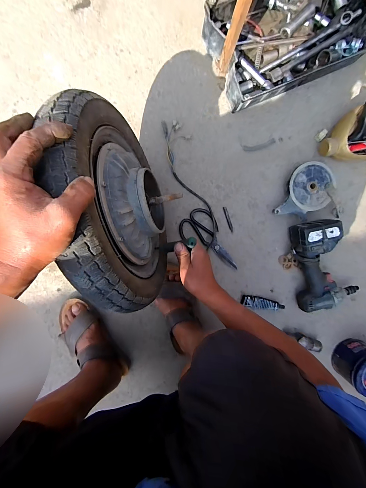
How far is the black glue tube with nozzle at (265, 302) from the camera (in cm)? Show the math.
Edge pixels: (240, 300), (284, 307)
Physical size ≈ 12.6 cm
Size in the image = √((284 − 240)² + (307 − 300)²) = 45 px
Focal length ≈ 220 px
Distance from the camera = focal length × physical size / size in the image = 220 × 12.6 / 45 = 61.6 cm
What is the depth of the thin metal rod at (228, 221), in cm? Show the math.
Edge pixels: (224, 206), (232, 232)
Physical size ≈ 7.5 cm
Size in the image = √((232 − 224)² + (232 − 206)²) = 27 px
Distance from the camera = focal length × physical size / size in the image = 220 × 7.5 / 27 = 61.1 cm
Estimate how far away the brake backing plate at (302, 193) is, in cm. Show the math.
Edge pixels: (272, 210), (341, 210)
Physical size ≈ 18.1 cm
Size in the image = 341 − 272 = 69 px
Distance from the camera = focal length × physical size / size in the image = 220 × 18.1 / 69 = 57.7 cm
